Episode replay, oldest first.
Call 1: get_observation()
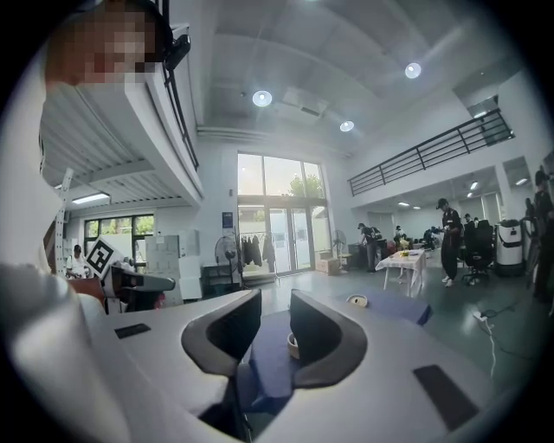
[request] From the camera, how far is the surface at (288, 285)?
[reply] 3.54 meters.
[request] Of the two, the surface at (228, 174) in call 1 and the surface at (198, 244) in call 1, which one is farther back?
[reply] The surface at (228, 174) in call 1.
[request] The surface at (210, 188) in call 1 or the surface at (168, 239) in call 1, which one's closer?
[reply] The surface at (168, 239) in call 1.
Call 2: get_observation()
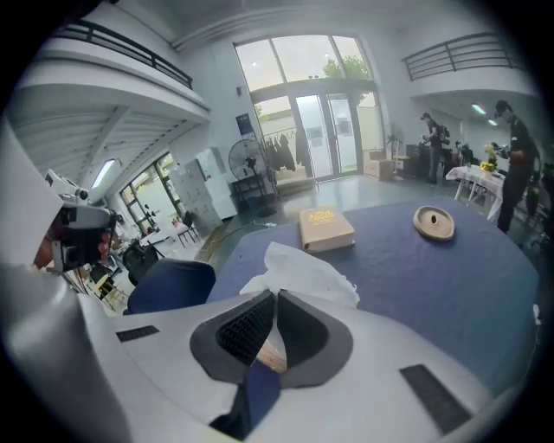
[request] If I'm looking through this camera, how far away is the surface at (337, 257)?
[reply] 0.36 meters.
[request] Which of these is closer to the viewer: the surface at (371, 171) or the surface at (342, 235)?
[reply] The surface at (342, 235).
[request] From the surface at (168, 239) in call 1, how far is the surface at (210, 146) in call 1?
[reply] 3.16 meters.
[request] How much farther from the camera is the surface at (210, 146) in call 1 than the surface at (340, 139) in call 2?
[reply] 0.65 meters.
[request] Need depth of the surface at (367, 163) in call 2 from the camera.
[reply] 3.00 meters.
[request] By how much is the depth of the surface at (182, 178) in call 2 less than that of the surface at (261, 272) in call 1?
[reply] 1.30 meters.
